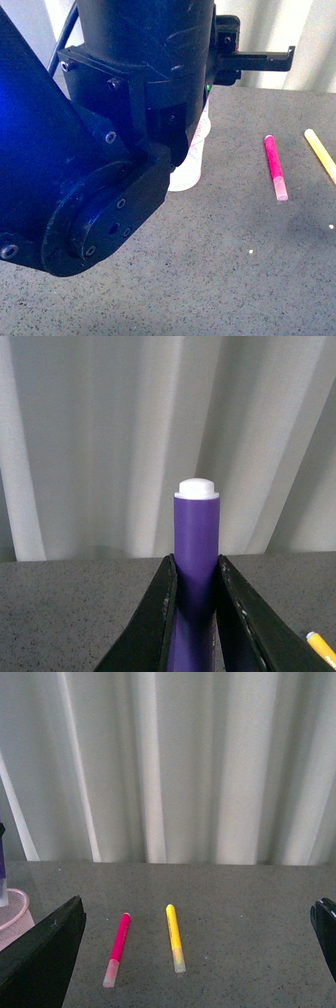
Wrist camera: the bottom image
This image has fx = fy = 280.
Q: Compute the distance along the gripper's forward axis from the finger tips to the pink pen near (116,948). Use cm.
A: About 21.2 centimeters
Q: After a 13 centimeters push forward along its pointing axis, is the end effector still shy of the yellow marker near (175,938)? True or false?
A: True
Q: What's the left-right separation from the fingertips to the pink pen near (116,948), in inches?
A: 3.6 inches left
